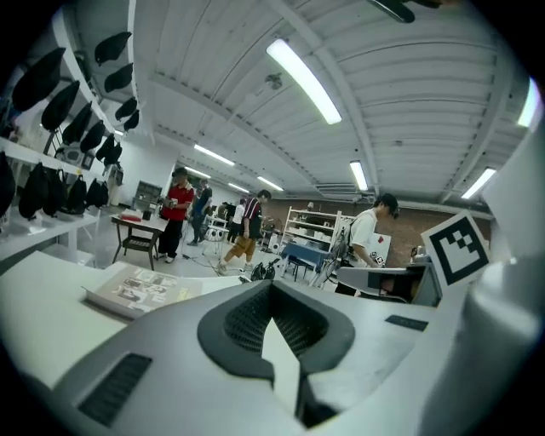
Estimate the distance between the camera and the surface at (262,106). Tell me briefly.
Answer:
Close to 1.78 m.
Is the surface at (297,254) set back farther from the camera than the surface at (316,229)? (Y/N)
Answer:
N
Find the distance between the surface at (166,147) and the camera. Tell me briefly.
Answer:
The depth is 3.54 m.
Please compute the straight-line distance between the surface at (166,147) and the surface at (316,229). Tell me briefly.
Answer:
Roughly 6.16 m.
